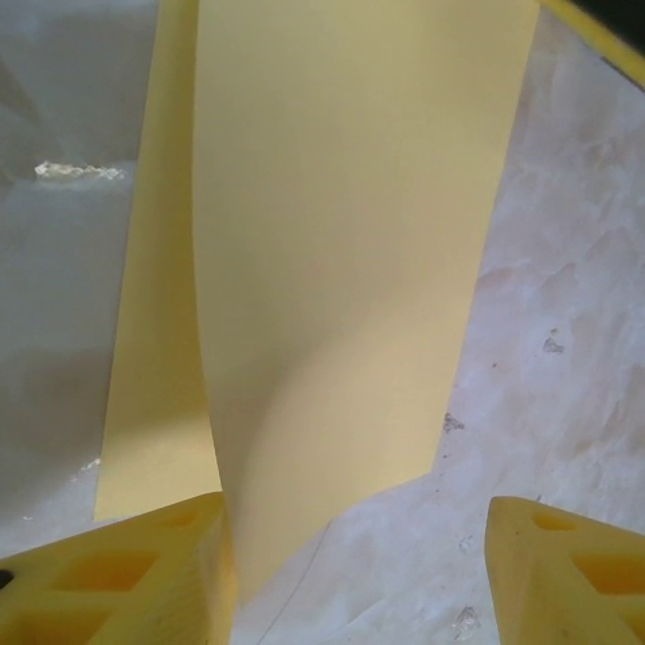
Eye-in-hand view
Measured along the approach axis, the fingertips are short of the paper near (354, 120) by 0.057m.
